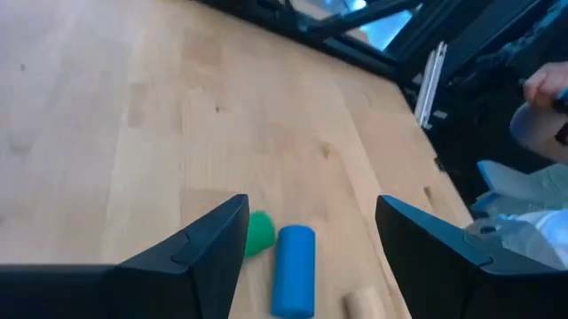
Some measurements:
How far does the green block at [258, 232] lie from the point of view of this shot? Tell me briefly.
About 20.1 cm.

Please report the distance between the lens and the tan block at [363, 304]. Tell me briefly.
About 21.7 cm from the camera.

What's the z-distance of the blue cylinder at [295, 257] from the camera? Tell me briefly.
About 20.6 cm.

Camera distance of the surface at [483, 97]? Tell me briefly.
Somewhere near 69.2 cm.

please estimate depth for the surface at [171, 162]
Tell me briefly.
Approximately 22.8 cm.

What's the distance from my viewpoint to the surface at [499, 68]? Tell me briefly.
Approximately 65.2 cm.

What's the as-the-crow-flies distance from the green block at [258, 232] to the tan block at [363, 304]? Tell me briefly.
Around 9.9 cm.

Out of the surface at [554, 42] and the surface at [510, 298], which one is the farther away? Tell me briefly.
Looks like the surface at [554, 42].

